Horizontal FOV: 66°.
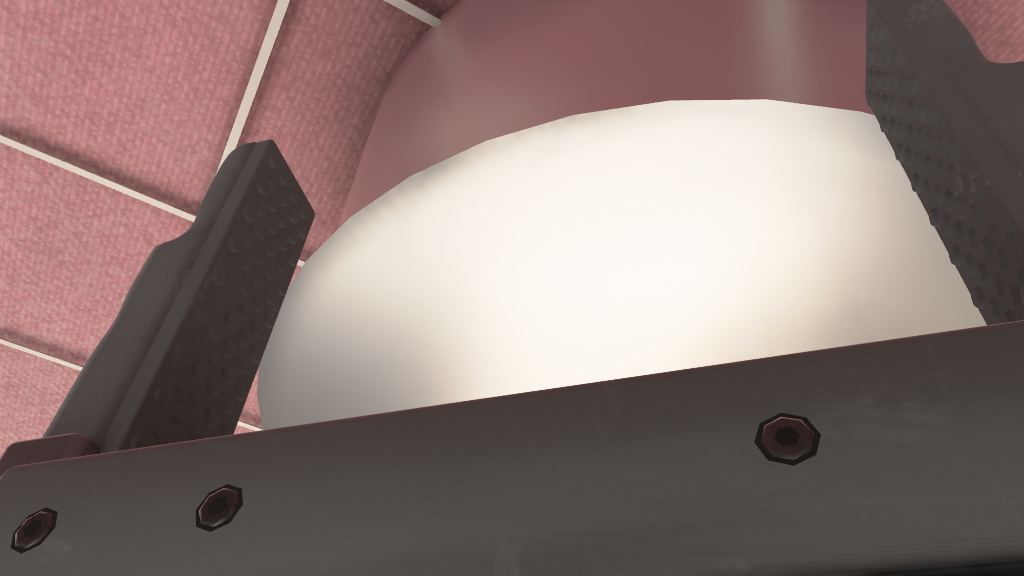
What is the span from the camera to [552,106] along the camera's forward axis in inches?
8.33

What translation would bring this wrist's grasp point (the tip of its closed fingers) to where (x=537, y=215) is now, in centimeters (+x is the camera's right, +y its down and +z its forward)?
(-0.2, 1.4, 5.2)

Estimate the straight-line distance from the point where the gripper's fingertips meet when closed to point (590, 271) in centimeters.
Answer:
7.1

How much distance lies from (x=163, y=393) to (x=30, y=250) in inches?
14.38

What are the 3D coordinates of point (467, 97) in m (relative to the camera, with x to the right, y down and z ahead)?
(-0.013, -0.058, 0.239)

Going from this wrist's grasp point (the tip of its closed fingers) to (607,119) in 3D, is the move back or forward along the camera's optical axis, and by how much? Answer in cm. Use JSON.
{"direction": "forward", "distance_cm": 3.3}

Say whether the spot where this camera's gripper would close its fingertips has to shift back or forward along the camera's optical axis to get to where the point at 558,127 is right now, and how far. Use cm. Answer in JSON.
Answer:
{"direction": "forward", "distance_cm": 3.6}

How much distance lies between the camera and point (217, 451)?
0.078 m

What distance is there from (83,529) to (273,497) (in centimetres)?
2.0

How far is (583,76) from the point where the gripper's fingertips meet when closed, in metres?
0.072

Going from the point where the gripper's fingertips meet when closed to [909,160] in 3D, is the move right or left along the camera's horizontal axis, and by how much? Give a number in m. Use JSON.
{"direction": "right", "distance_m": 0.053}

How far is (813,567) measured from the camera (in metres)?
0.054

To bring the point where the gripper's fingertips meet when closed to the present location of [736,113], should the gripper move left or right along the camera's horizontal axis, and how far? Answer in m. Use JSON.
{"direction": "right", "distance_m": 0.043}

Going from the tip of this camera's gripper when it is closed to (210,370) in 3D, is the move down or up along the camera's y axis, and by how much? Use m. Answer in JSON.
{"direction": "down", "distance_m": 0.045}

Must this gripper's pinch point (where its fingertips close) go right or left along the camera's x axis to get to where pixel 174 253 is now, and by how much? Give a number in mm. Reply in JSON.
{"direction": "left", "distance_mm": 65}

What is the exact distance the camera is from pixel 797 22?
24.0 centimetres

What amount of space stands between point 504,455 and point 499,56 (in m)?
0.200

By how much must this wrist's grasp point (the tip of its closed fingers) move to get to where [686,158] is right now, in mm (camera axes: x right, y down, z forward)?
(33, 2, 38)

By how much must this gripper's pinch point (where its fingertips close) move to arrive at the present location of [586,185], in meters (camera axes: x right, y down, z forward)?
(0.010, 0.007, 0.044)

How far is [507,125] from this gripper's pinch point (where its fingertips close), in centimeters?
6.4
